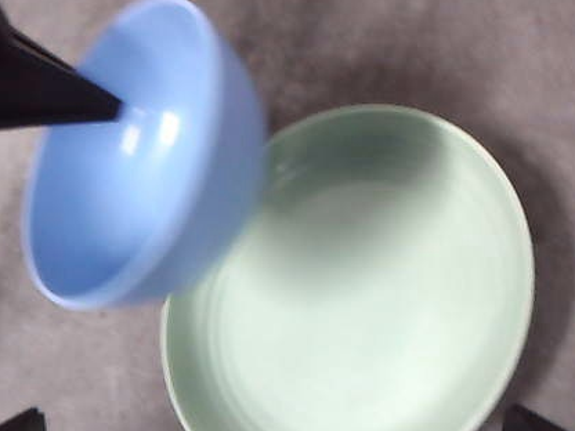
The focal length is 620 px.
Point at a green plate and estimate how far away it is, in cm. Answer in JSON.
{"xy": [347, 348], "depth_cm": 31.0}
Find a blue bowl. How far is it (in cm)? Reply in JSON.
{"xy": [141, 196], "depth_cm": 35.9}
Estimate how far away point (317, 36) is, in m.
0.393
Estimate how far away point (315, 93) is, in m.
0.378
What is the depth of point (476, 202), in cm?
29.5
